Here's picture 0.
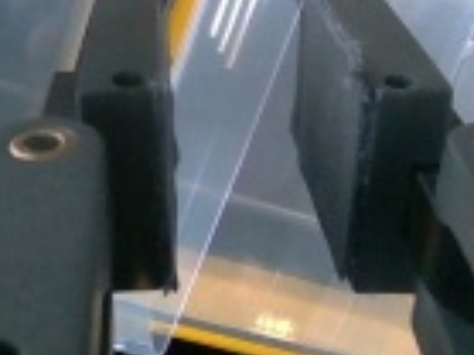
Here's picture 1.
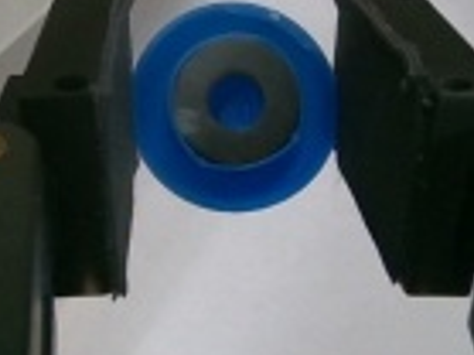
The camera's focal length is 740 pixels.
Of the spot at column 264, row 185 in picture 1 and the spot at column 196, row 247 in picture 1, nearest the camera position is the spot at column 264, row 185 in picture 1.
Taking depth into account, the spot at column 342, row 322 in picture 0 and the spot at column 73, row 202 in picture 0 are 0.11 m apart.
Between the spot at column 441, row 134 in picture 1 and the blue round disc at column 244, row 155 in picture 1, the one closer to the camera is the spot at column 441, row 134 in picture 1.
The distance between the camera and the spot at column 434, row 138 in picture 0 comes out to 0.09 m.
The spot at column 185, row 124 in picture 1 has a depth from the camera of 0.11 m.
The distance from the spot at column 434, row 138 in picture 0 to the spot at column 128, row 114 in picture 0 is 0.04 m.
